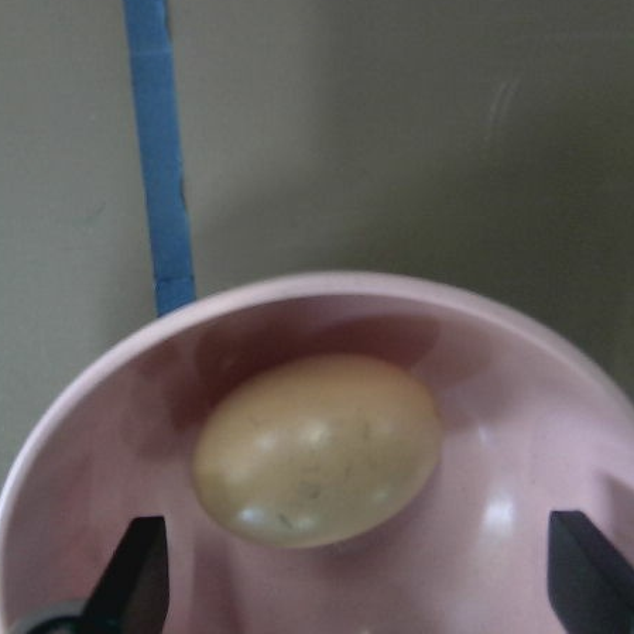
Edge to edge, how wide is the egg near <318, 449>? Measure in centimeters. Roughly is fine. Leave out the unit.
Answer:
6
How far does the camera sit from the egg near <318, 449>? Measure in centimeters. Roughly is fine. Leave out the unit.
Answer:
14
